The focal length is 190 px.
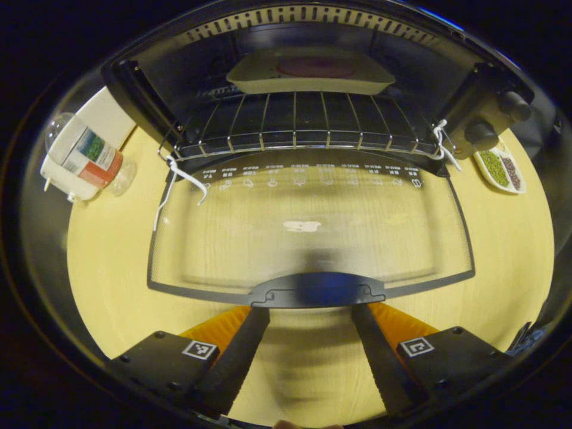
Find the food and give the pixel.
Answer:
[311, 68]

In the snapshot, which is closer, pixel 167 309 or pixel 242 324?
pixel 242 324

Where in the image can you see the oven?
[305,36]

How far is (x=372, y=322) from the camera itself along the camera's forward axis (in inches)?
3.59

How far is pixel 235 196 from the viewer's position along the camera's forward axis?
0.569 feet

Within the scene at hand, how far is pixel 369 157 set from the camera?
0.565 ft

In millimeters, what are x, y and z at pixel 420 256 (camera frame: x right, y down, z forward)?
(122, 44, 138)

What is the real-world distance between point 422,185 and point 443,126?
0.250 feet

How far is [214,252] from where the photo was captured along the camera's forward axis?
160mm

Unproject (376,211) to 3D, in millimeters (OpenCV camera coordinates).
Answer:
(81, -3, 156)

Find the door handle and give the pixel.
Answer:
(317, 289)

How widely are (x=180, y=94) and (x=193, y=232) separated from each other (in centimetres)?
15.1

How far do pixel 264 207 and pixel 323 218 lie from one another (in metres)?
0.052

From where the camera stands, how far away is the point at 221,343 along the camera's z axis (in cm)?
7.5

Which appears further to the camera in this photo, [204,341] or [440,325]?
[440,325]

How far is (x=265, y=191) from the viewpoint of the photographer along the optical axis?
0.565ft

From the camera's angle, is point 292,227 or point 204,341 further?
point 292,227

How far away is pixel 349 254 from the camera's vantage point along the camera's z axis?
0.484 feet

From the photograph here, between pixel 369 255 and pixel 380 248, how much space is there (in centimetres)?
1.3

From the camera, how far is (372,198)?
0.160m
